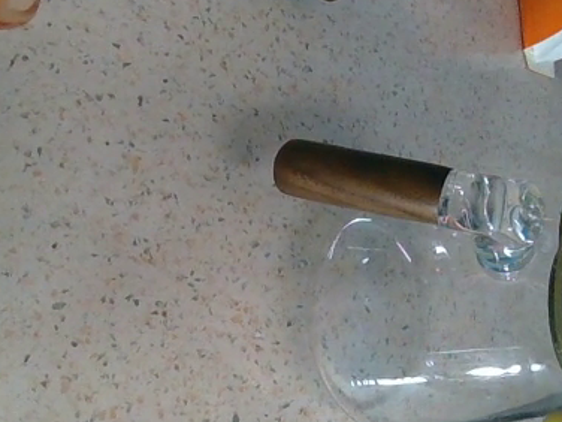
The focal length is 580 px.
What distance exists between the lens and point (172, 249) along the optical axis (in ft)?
0.727

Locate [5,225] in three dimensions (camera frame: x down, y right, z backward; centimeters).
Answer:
(0.4, -8.8, -17.8)

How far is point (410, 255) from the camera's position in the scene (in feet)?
1.083

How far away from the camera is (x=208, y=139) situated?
0.240 m

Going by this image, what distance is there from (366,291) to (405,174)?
11.3 centimetres

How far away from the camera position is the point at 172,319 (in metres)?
0.218

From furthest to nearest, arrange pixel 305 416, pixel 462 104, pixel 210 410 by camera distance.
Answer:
pixel 462 104 → pixel 305 416 → pixel 210 410

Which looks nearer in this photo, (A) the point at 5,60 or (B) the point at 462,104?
(A) the point at 5,60

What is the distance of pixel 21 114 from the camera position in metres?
0.187

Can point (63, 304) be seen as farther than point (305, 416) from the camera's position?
No

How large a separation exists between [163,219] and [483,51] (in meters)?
0.295

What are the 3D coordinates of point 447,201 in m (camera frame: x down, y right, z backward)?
(-0.003, 0.054, -0.193)

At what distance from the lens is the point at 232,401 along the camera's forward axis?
23.3 centimetres

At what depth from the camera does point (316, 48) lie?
0.294m

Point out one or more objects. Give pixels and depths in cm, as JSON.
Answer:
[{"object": "carafe", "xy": [432, 356], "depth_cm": 33.4}]

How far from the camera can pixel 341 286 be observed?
0.288 metres

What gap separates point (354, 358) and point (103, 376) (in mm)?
135

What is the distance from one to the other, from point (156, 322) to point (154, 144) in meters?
0.068
